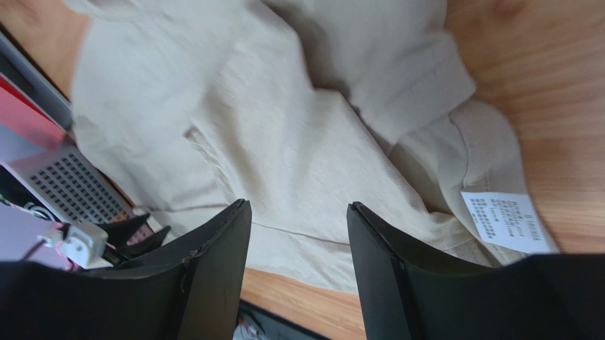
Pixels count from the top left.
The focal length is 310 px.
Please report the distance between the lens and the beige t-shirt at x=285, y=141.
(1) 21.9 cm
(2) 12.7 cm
1
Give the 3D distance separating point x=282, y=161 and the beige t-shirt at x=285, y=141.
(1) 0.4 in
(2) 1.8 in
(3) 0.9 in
3
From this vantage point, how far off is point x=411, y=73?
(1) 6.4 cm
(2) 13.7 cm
2
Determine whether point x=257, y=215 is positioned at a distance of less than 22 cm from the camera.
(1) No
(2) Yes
1
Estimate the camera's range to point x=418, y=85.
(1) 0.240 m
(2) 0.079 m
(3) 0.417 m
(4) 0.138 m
4
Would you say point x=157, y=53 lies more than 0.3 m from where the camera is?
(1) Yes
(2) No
2
